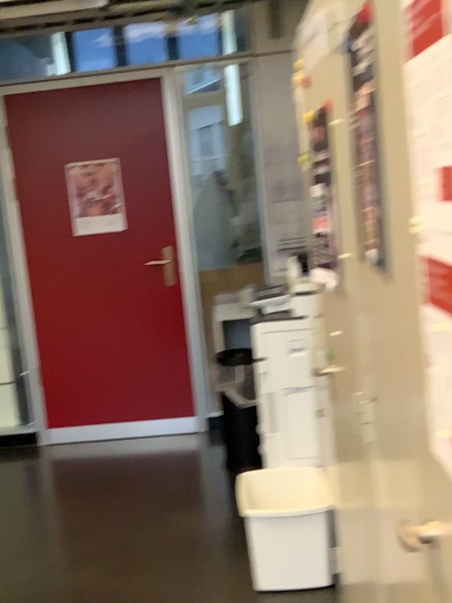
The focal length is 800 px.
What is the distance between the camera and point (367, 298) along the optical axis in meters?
1.63

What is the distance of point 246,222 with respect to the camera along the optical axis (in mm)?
4783

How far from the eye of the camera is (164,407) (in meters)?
4.85

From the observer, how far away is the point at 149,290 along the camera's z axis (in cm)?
472

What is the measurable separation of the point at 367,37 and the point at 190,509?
281 cm

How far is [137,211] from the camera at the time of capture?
183 inches

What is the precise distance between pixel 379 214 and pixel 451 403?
59cm

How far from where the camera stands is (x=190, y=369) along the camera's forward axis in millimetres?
4795

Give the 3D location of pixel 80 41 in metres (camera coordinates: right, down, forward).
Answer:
(-0.82, -1.47, 4.46)

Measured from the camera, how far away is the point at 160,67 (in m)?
4.51

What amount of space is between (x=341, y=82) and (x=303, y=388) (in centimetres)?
170

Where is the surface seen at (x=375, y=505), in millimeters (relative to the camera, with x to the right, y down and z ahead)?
(329, 451, 1790)

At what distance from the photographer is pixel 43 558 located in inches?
130

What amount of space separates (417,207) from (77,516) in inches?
120

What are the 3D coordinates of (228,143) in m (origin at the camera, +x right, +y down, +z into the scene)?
(0.01, -0.93, 4.68)

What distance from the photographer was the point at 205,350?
15.8 ft
